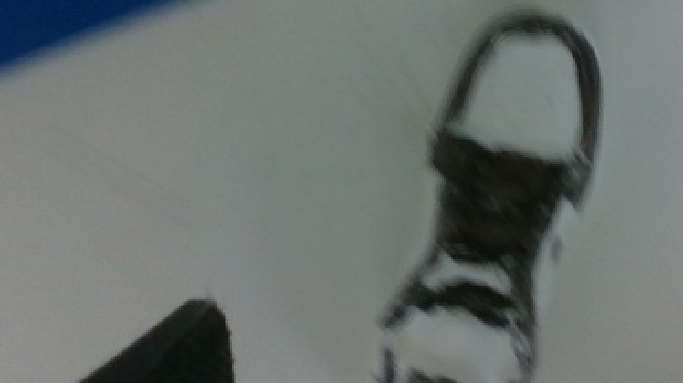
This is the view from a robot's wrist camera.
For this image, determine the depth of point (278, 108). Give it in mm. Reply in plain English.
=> The camera depth at point (278, 108) is 310mm.
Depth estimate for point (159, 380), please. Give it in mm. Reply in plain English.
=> Along the camera's viewing axis, point (159, 380) is 97mm out.
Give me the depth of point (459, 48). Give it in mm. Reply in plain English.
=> Point (459, 48) has a depth from the camera of 289mm.
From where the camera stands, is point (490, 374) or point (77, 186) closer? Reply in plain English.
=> Point (490, 374) and point (77, 186) differ in depth, and the closer of them is point (490, 374).
